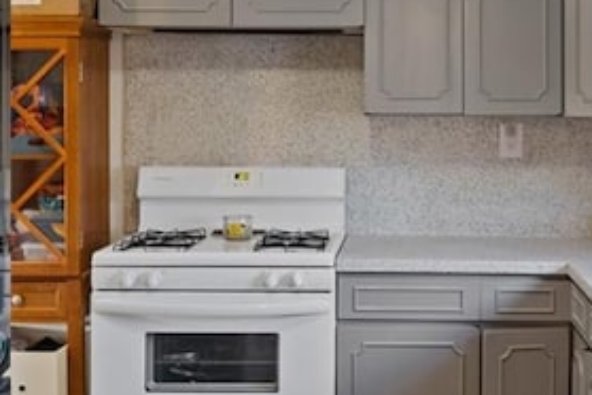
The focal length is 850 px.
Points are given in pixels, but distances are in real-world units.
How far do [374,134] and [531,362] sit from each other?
106 cm

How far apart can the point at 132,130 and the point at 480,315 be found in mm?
1532

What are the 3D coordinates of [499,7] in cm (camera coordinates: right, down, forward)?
(72, -68, 293)

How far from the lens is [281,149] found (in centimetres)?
338

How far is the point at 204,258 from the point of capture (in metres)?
2.86

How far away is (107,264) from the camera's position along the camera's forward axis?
9.53 ft

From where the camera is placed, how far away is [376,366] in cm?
287

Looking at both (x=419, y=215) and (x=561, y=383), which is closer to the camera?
(x=561, y=383)

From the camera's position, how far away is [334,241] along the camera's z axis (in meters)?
3.10

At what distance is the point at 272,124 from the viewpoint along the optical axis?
338cm

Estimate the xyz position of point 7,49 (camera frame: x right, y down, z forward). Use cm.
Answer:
(-62, -33, 194)

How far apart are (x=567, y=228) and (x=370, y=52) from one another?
1043mm

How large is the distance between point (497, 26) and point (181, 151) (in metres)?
1.32

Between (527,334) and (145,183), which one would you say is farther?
(145,183)

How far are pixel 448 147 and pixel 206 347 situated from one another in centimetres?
117

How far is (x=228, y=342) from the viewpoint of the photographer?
2.88 meters

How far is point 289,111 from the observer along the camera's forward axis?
336 cm

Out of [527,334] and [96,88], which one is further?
[96,88]

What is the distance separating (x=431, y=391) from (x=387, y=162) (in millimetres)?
912

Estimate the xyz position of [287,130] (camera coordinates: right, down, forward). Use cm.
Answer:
(-3, -26, 337)

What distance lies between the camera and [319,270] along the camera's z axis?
2.80m
